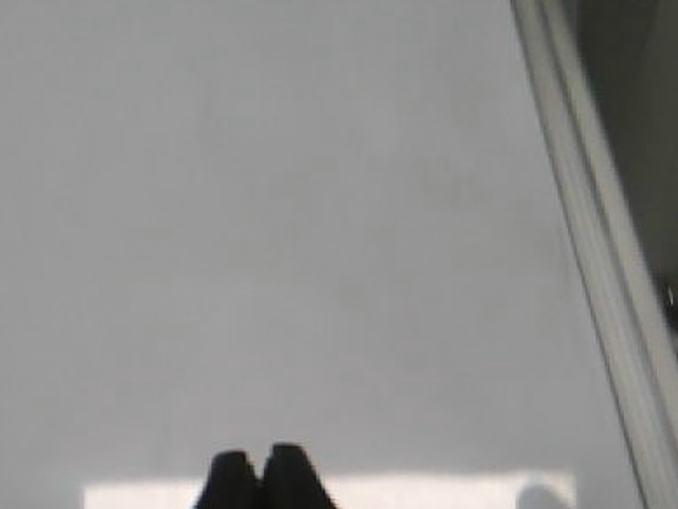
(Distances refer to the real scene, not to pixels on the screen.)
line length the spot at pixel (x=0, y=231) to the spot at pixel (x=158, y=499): 11.3 centimetres
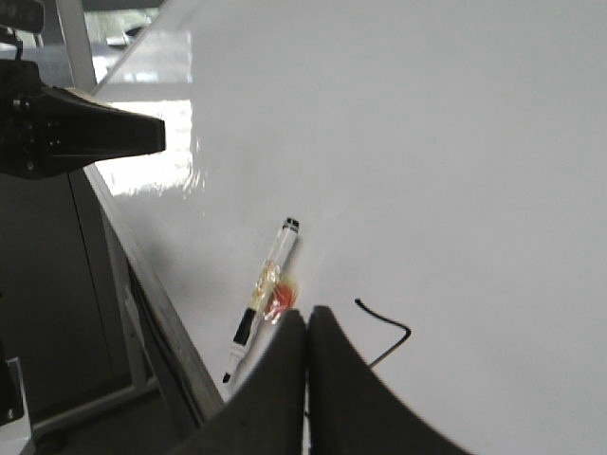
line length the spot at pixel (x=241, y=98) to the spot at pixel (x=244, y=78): 3.3 centimetres
